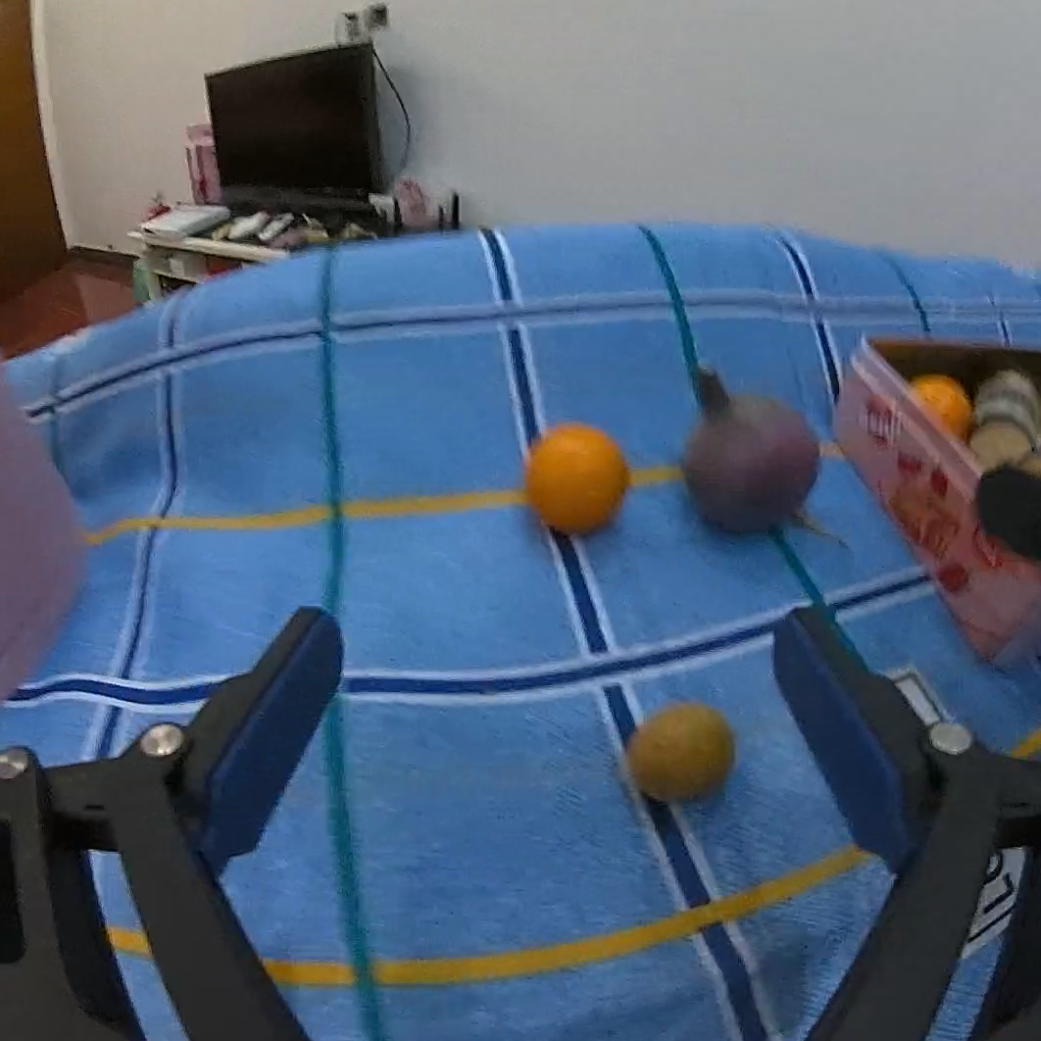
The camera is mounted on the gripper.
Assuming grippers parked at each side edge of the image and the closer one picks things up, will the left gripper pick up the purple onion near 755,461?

no

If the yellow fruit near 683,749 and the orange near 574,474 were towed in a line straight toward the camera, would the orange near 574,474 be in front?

no

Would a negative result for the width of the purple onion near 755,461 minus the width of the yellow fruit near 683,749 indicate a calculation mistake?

yes

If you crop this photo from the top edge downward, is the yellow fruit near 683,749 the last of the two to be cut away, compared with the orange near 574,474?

yes

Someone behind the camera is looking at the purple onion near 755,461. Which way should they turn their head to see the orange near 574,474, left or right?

left

